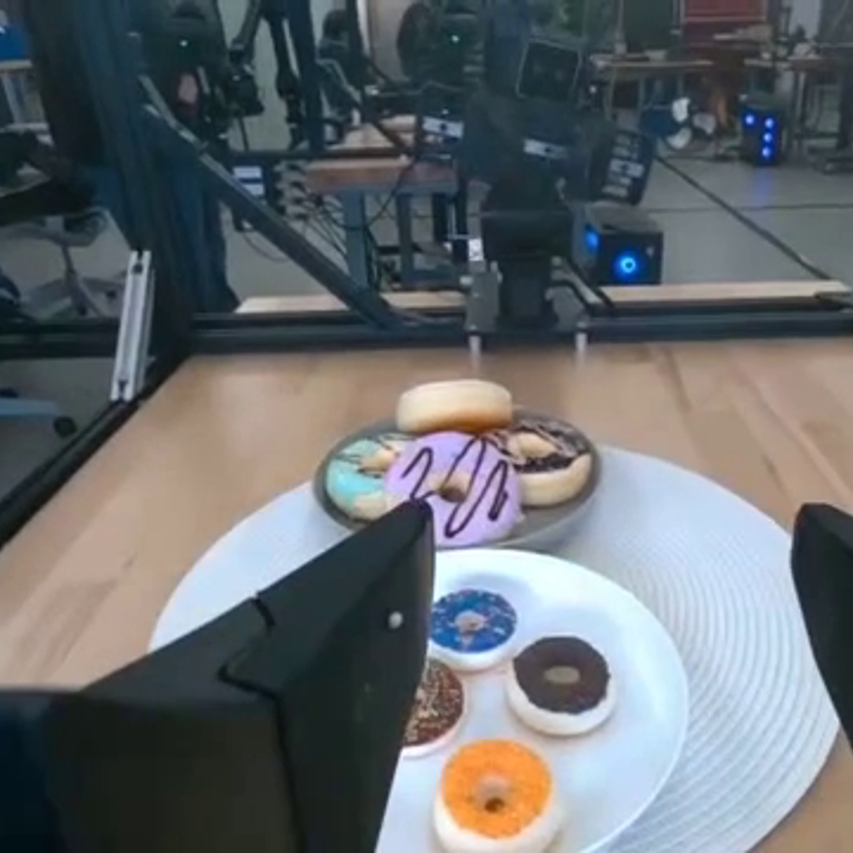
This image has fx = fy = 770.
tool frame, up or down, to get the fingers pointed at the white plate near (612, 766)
down
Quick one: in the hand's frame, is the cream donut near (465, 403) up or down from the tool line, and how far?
0.119 metres down
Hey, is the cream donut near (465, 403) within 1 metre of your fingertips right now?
yep
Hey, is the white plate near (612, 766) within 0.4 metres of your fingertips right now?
yep
